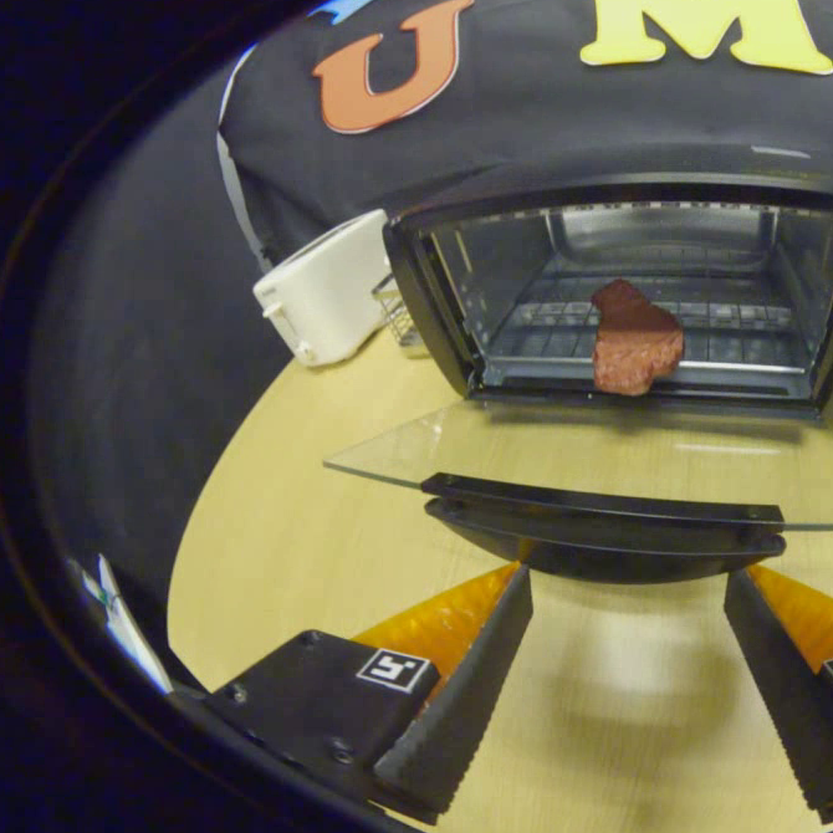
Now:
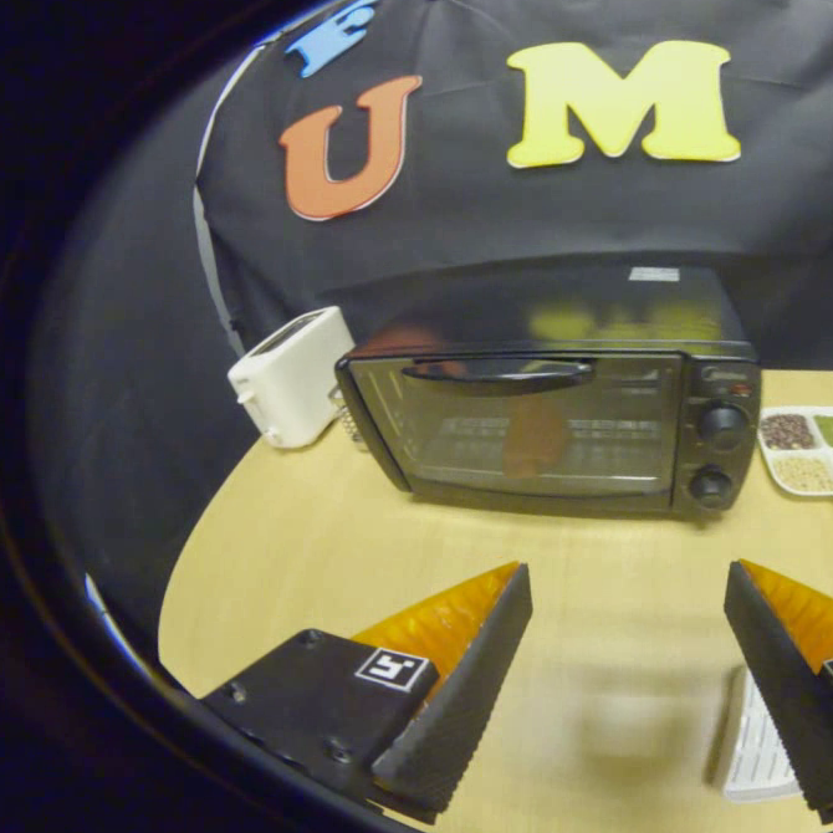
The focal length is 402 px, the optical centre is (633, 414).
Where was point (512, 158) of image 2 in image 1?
[586, 56]
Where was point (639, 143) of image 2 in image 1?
[727, 48]
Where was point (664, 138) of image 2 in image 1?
[753, 46]
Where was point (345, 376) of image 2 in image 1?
[398, 243]
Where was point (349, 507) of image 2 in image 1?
[394, 425]
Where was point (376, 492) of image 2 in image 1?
[426, 406]
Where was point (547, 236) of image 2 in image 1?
[631, 129]
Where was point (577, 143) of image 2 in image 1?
[658, 44]
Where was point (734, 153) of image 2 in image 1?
[827, 68]
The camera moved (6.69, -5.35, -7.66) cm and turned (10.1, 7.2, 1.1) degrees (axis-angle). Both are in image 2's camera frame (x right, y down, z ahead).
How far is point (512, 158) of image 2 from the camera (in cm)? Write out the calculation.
In image 1: (586, 56)
Lens distortion: too large to triangulate
Depth ≈ 47.2 cm
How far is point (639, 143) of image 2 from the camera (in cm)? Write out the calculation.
In image 1: (727, 48)
Lens distortion: too large to triangulate
Depth ≈ 47.1 cm
